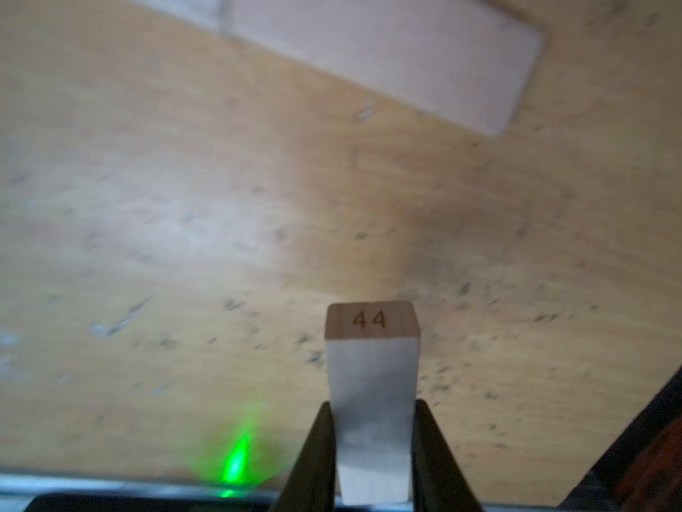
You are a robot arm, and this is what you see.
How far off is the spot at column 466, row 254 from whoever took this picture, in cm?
About 12.1 centimetres.
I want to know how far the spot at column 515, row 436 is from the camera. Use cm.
About 16.9 centimetres.
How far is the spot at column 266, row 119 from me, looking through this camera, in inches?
About 3.9 inches.
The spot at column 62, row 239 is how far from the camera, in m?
About 0.115 metres.
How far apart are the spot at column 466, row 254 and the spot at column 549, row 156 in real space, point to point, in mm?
About 47 millimetres.
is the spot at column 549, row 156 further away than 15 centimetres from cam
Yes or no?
No.
